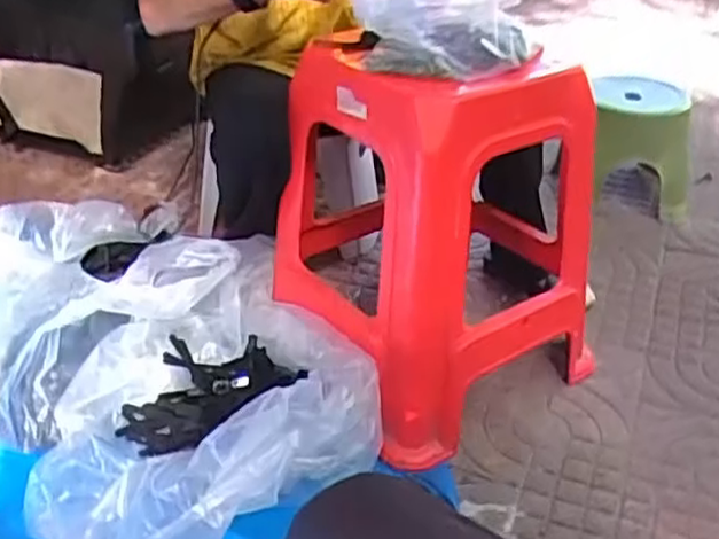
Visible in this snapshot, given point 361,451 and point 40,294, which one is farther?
point 40,294

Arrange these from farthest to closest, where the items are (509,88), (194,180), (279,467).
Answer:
(194,180) → (509,88) → (279,467)

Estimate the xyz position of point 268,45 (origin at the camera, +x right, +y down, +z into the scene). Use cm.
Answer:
(-16.0, -39.6, 143.8)

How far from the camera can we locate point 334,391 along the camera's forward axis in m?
0.991

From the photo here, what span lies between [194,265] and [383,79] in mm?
424

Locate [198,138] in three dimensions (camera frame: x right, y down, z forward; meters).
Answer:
(-0.420, -0.344, 2.134)

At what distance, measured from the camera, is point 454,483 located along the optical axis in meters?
1.065

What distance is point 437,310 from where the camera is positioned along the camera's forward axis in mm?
1027

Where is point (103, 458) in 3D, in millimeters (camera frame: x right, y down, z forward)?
(-314, 232, 1003)

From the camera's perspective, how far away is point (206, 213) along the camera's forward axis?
1.375 metres

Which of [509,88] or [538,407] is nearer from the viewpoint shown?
[509,88]

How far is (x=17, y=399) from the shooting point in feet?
3.664

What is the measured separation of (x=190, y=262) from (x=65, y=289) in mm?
183

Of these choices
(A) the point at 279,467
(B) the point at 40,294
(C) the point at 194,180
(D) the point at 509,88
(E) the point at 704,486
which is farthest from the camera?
(C) the point at 194,180

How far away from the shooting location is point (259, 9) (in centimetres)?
129.7

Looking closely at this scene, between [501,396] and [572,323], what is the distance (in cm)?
15.1

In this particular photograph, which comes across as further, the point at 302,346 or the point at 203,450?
the point at 302,346

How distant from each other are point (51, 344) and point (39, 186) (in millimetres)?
1077

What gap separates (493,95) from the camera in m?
0.948

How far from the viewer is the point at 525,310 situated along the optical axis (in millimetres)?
1099

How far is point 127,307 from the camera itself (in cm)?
112.3

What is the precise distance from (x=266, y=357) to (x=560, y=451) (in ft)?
1.433

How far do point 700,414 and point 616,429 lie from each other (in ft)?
0.460
